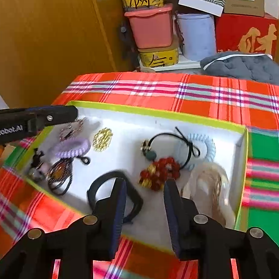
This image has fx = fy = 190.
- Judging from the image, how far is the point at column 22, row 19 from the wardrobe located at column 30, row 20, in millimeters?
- about 44 mm
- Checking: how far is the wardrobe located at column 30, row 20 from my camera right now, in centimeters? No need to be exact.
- about 53 cm
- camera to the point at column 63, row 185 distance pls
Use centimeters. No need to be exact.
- about 23 cm
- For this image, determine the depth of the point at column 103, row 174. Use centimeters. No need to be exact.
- about 23 cm
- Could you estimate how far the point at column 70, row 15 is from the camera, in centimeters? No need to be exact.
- about 53 cm
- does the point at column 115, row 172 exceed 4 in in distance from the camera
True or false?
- true
